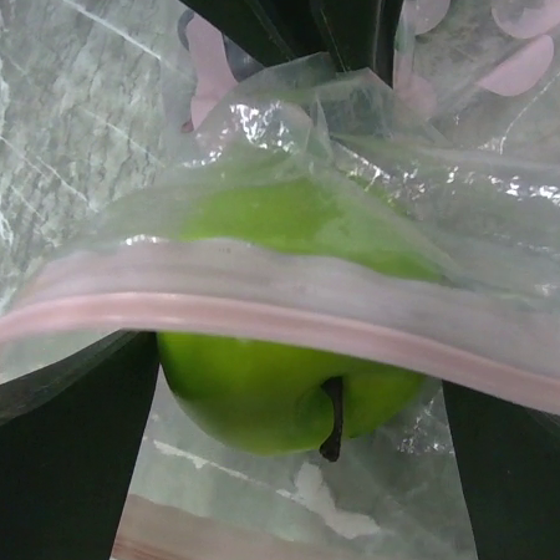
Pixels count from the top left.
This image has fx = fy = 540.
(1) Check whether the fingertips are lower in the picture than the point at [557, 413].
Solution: no
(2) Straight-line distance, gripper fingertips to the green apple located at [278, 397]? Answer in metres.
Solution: 0.03 m
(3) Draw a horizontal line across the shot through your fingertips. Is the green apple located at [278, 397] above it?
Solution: no
